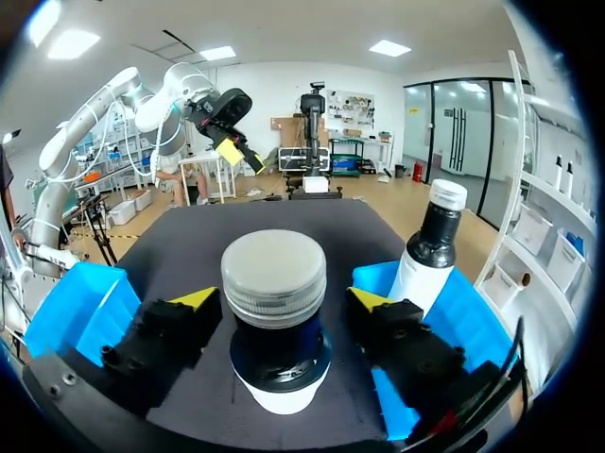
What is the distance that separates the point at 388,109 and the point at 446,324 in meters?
4.990

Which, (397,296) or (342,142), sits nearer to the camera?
(397,296)

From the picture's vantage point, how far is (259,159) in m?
0.377

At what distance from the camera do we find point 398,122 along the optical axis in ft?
12.832

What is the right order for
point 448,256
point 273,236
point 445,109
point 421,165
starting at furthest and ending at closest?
point 421,165
point 445,109
point 448,256
point 273,236

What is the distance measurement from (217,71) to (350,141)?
3.321 metres

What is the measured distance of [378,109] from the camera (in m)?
3.804

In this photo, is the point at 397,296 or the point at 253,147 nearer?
the point at 397,296

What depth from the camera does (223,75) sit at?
10.853 ft

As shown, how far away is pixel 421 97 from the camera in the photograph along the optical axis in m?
3.069

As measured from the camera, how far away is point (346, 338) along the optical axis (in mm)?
224

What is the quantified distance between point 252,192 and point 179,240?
268.9 centimetres

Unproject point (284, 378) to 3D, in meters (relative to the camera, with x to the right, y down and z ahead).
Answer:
(-0.003, 0.076, 0.073)

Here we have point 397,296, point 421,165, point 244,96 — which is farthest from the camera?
point 421,165

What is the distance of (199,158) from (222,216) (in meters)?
1.736

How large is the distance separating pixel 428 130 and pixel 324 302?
4534mm

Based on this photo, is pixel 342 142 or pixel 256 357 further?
pixel 342 142

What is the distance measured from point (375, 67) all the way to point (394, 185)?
2798mm

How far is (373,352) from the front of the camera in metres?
0.065

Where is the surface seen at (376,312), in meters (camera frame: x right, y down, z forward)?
(0.036, 0.039, 0.073)

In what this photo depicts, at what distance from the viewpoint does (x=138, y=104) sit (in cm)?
41.1

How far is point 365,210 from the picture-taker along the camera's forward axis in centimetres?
57.7

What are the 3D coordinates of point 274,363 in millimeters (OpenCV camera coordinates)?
(-8, 64, 73)
